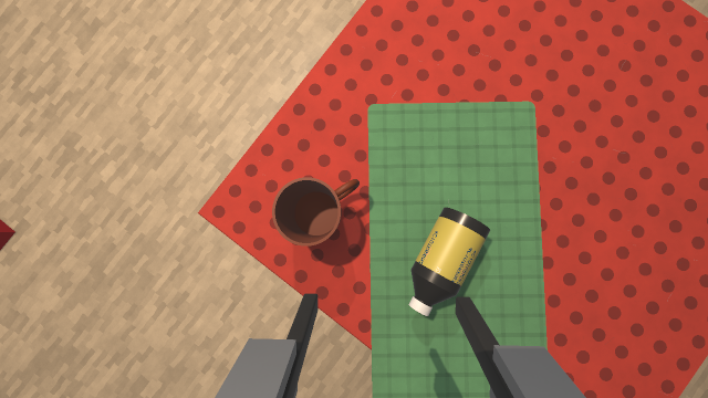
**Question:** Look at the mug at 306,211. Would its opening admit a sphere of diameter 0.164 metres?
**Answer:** no

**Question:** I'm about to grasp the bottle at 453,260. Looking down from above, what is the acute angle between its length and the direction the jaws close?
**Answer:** 62°

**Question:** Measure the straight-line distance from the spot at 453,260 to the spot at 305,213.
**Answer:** 0.221 metres

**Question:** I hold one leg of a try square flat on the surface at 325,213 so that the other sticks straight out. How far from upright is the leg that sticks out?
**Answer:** 0°

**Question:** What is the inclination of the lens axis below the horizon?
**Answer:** 86°

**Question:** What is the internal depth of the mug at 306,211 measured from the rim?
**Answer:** 0.097 metres

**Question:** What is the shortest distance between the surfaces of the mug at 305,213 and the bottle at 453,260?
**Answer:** 0.119 metres

